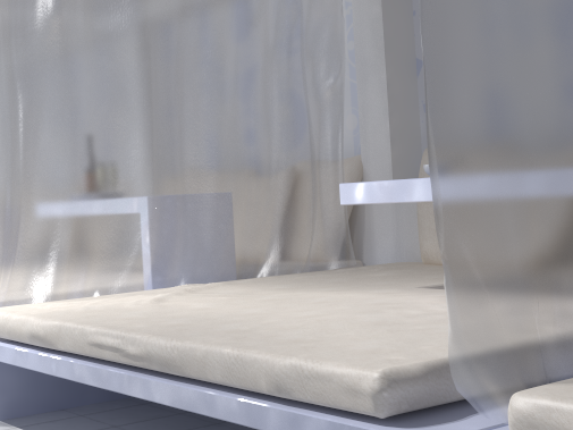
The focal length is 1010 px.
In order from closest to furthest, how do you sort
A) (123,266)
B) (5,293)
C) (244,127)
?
1. (5,293)
2. (123,266)
3. (244,127)

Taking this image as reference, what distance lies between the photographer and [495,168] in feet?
6.06

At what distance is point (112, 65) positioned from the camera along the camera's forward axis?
3838 mm

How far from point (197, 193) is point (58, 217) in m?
0.65

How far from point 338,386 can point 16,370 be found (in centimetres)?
192

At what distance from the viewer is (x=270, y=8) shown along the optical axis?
428 cm

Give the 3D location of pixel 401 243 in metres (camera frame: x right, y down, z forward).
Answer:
(0.52, 0.13, 4.62)

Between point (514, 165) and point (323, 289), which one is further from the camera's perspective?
point (323, 289)

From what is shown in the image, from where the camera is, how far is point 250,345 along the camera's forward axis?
2226 mm

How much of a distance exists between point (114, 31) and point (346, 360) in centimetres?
225

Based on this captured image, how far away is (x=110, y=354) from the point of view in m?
2.62

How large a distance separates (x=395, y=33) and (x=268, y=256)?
4.03 ft

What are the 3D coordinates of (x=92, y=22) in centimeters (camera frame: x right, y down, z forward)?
(-75, -74, 380)

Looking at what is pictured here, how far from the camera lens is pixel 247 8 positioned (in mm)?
4239

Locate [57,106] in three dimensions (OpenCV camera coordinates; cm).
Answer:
(-85, -40, 367)

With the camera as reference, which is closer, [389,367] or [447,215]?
[447,215]

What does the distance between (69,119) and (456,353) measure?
7.69 feet

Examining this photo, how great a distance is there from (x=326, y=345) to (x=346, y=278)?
1.62m

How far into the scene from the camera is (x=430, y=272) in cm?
386

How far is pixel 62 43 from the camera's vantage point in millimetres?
3674

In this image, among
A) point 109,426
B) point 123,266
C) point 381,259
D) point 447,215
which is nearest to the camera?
point 447,215

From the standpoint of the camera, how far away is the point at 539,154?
1.89 metres

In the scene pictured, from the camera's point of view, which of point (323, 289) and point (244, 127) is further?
point (244, 127)
